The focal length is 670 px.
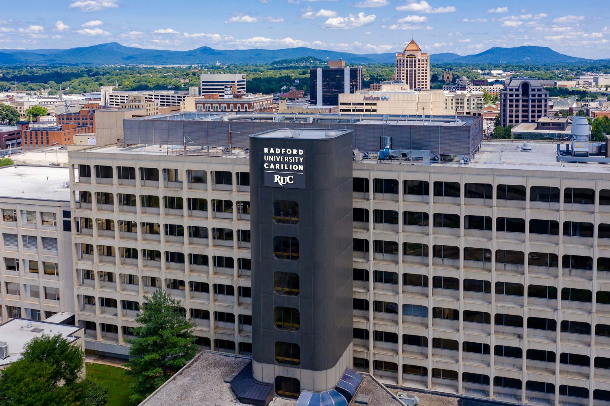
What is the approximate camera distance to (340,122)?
7838cm

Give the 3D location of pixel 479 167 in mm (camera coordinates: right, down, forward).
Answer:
(16757, -3453, 64562)

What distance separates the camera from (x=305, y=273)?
61.1 metres

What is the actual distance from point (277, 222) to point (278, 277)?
5177 mm

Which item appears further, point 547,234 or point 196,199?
point 196,199

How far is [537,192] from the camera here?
6191 centimetres

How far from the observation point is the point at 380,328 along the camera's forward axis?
6844cm

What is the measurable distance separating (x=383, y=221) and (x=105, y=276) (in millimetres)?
34397

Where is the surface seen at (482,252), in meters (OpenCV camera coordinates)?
(17.04, 4.77, 64.44)

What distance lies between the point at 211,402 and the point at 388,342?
62.5 feet

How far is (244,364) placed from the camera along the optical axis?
68562mm

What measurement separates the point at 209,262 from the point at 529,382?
34800 mm

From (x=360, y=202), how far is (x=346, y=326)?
12.3 m

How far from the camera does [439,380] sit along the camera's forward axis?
67.6 metres

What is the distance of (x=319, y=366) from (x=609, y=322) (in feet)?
86.9

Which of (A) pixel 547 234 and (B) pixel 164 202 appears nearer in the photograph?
(A) pixel 547 234

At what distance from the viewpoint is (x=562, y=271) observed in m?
61.9

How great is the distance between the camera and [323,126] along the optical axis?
74.1 metres

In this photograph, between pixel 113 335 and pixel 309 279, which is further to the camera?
pixel 113 335

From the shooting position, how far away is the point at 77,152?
253ft

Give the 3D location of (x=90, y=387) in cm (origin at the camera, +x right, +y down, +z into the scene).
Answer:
(-2132, 1833, 6675)
